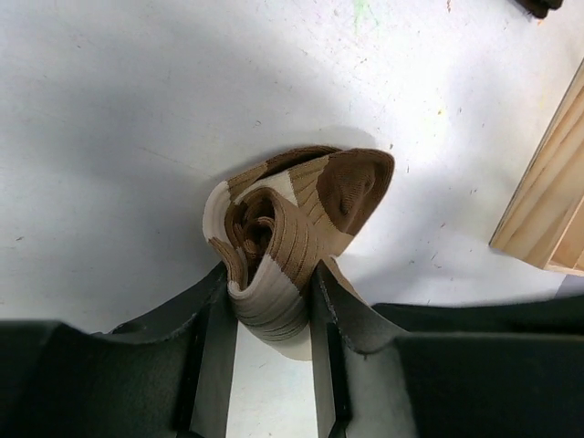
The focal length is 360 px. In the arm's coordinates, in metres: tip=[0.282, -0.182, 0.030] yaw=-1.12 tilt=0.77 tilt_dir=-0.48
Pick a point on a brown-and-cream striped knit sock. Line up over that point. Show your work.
Brown-and-cream striped knit sock: at (288, 213)
Spot straight below the gripper: (248, 242)
Offset right in the image ≈ -0.001 m
Offset up in the image ≈ 0.026 m
Image right, in the arm's axes = (cos(yaw), sin(yaw)) = (cos(-1.12), sin(-1.12)) = (0.436, -0.900)
Image up, in the arm's axes = (-sin(yaw), cos(yaw)) = (0.900, 0.436)
Move = offset right * image right + offset up * image up = -0.001 * (0.436, -0.900) + 0.026 * (0.900, 0.436) = (0.023, 0.012) m
New position = tip + move = (0.282, -0.182) + (0.023, 0.012) = (0.305, -0.170) m
Distance to move = sqrt(0.023^2 + 0.012^2) = 0.026 m
Already lined up (within 0.02 m)? 0.026 >= 0.02, so no
